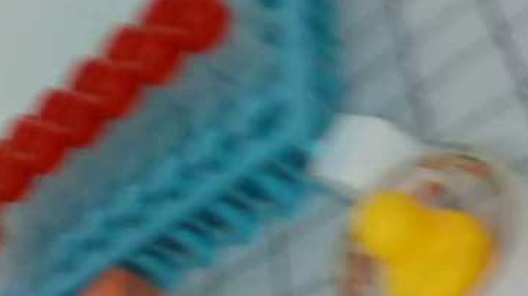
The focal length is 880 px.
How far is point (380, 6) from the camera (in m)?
0.50
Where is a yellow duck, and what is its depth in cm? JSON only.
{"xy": [434, 251], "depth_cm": 33.9}
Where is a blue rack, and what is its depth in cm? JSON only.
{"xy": [203, 200], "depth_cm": 44.6}
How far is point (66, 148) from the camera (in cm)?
48.9
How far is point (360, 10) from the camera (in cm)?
51.7
